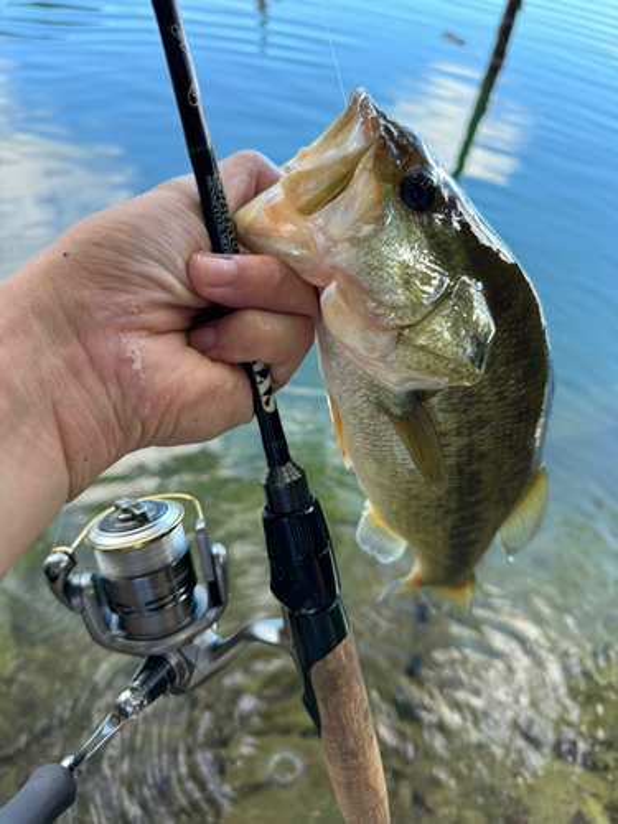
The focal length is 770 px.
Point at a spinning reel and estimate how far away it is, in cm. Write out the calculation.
Pixel: (154, 603)
Opposite edges: (131, 498), (173, 692)
Span in pixels = sqrt((173 - 131)^2 + (692 - 498)^2) = 198 px
Actual span: about 10.0 cm
Distance = focal length * actual span / span in pixels = 770 * 10.0 / 198 = 38.9 cm
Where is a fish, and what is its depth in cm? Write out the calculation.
Pixel: (417, 345)
Opposite edges: (353, 93), (467, 602)
Span in pixels = sqrt((467 - 353)^2 + (602 - 93)^2) = 522 px
Actual span: about 22.6 cm
Distance = focal length * actual span / span in pixels = 770 * 22.6 / 522 = 33.3 cm
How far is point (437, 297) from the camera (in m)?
0.323
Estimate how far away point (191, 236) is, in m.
0.314
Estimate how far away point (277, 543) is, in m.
0.330
